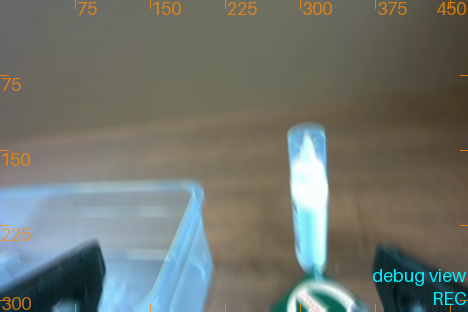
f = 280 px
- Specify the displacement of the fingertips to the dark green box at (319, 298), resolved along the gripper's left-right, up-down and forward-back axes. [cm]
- right: 5.7 cm / down: 12.4 cm / forward: 8.2 cm
